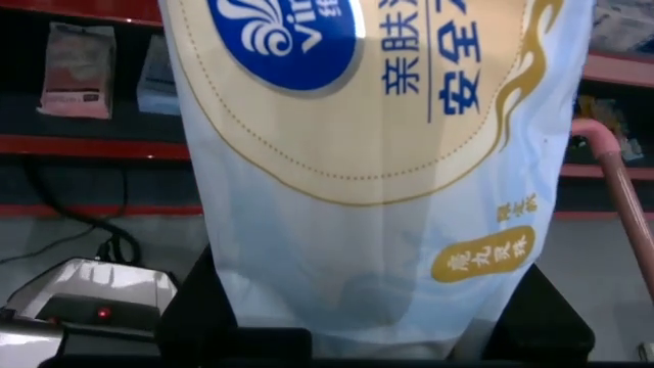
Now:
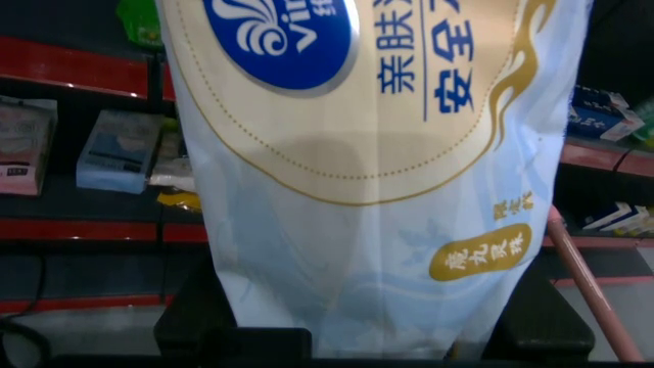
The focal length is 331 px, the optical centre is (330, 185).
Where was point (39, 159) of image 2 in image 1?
[106, 86]
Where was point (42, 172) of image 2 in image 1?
[110, 97]
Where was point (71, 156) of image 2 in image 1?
[131, 82]
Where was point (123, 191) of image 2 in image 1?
[178, 115]
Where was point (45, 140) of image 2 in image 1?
[108, 67]
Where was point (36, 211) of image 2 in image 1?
[110, 132]
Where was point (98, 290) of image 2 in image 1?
[170, 200]
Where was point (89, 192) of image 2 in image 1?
[150, 116]
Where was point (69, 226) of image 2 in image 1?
[141, 146]
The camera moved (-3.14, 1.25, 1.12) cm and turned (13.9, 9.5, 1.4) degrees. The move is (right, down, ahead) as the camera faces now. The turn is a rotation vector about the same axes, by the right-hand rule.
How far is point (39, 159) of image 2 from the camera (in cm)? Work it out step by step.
Same point in image 1: (106, 86)
Lens distortion: too large to triangulate
Depth by eye ≈ 59.8 cm
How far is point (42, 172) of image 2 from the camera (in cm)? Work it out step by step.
Same point in image 1: (110, 97)
Lens distortion: too large to triangulate
Depth by eye ≈ 60.1 cm
